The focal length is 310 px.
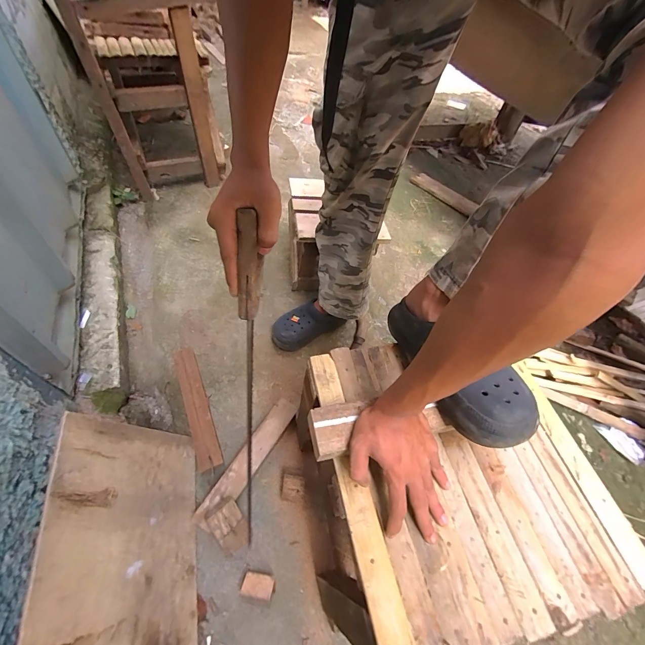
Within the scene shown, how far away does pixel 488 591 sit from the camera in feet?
1.176

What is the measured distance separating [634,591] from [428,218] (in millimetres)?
1348

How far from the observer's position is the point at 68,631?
400 millimetres

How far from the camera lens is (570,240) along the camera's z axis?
175 mm

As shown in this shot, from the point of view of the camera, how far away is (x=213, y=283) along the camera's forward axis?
1.068m

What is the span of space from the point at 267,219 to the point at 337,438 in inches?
10.83

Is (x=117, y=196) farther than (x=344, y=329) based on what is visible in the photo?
Yes

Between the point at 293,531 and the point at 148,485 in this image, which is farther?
the point at 293,531

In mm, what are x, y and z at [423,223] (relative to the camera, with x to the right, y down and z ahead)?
(465, -458, 1419)

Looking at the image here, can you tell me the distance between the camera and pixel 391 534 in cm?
36.8

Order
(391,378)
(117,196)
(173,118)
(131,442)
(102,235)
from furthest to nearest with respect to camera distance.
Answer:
(173,118), (117,196), (102,235), (131,442), (391,378)

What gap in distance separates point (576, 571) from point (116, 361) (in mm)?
963

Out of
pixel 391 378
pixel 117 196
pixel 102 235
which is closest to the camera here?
pixel 391 378

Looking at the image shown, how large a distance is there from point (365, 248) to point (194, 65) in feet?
3.162

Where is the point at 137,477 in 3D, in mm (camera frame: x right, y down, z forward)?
(-350, 293, 585)

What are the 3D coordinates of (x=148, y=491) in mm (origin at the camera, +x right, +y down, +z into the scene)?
(-336, 326, 595)

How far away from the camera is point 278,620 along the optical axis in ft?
2.009

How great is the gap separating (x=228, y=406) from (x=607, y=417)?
1.119 m

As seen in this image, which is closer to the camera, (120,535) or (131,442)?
(120,535)

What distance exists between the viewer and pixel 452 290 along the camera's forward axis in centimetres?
40.4

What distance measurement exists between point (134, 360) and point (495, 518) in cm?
91.4

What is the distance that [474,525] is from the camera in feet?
1.297

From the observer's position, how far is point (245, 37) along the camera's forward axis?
0.327 meters
